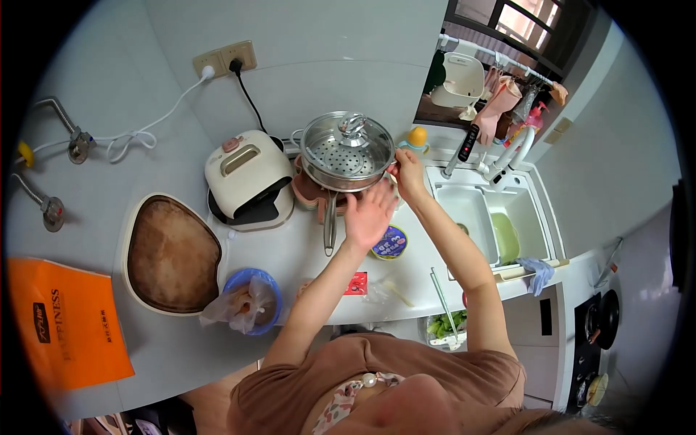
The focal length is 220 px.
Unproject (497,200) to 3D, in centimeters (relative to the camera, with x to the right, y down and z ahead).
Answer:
(91.3, -20.3, 113.0)

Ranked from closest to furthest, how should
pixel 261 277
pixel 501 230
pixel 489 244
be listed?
pixel 261 277 < pixel 489 244 < pixel 501 230

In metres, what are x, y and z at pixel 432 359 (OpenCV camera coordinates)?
(0.128, 0.189, 0.278)

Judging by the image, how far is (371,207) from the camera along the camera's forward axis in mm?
444

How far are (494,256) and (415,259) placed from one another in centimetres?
36.3

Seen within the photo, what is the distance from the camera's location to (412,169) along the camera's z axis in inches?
15.65

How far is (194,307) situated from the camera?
469mm

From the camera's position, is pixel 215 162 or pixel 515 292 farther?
pixel 515 292

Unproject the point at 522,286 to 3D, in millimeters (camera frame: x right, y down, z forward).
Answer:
(659, 202, 631)

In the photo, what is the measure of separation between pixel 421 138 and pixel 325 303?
1.855ft

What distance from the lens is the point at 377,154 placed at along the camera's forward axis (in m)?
0.493

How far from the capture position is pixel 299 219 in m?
0.708

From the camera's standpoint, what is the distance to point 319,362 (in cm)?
29.5

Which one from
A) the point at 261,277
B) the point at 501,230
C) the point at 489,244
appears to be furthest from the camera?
the point at 501,230

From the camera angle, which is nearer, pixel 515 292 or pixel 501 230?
pixel 515 292

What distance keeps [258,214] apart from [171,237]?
0.248 metres

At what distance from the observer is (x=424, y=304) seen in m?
0.621

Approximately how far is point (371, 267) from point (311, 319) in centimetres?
30.3

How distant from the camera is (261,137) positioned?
57.1 centimetres

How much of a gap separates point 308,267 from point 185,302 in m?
0.380

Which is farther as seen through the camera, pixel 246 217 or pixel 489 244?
pixel 489 244

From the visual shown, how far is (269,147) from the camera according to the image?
0.558 m

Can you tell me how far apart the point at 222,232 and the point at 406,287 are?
2.030 feet
